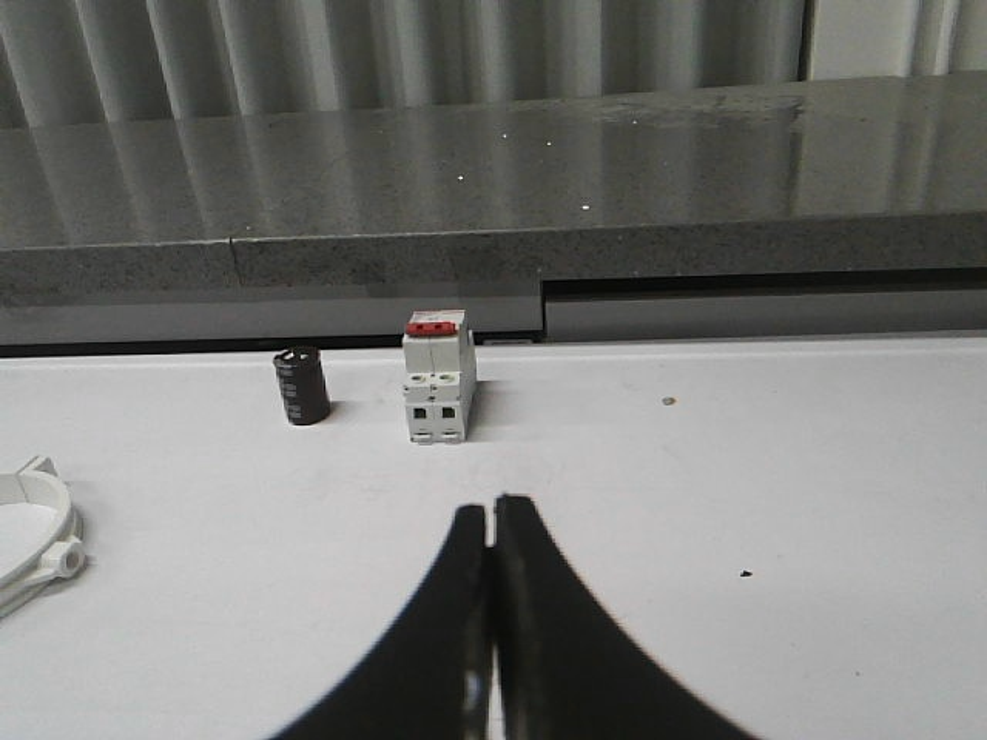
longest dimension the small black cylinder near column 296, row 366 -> Roughly 5.1 cm
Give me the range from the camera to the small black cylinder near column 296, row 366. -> Roughly 48.8 cm
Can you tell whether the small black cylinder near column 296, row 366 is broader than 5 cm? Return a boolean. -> False
